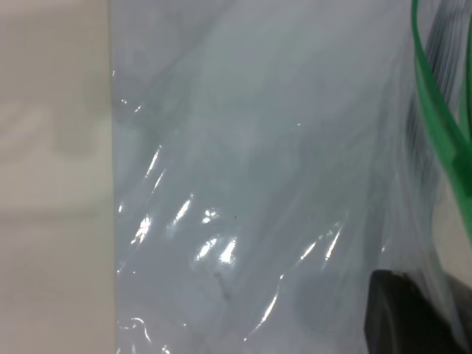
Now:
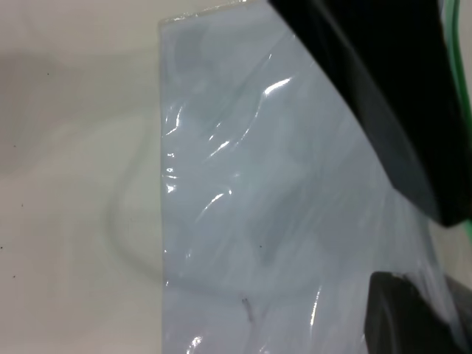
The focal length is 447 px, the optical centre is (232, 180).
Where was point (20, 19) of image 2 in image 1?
out of view
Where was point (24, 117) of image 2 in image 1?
out of view
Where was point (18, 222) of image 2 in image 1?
out of view
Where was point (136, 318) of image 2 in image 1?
out of view
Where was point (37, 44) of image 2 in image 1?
out of view
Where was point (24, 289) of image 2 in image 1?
out of view
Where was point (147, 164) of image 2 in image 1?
out of view
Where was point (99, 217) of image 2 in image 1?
out of view
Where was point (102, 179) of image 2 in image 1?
out of view
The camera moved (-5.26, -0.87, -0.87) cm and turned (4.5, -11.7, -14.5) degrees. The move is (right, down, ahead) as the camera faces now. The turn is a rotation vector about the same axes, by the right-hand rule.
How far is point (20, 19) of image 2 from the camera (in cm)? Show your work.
In image 1: out of view, so can't triangulate
Depth by eye ≈ 41.1 cm
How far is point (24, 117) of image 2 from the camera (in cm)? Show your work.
In image 1: out of view, so can't triangulate
Depth by eye ≈ 36.0 cm
